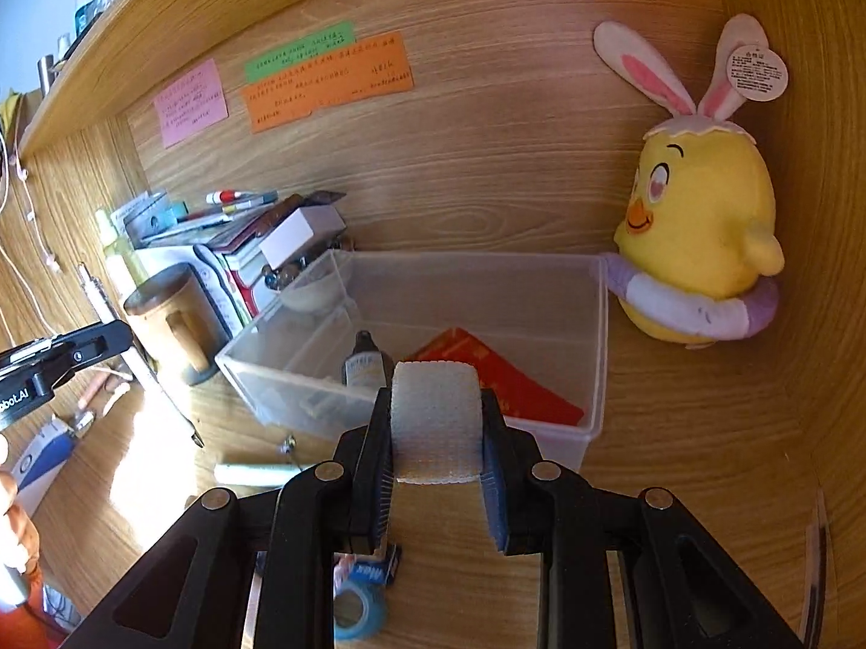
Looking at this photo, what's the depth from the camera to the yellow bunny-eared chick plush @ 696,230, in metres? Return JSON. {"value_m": 0.192}
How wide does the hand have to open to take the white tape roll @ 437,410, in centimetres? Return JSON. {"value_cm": 2.4}
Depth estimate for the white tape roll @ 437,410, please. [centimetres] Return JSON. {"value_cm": 9.7}
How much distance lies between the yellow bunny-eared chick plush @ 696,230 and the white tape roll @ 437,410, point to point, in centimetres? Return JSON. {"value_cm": 20.8}
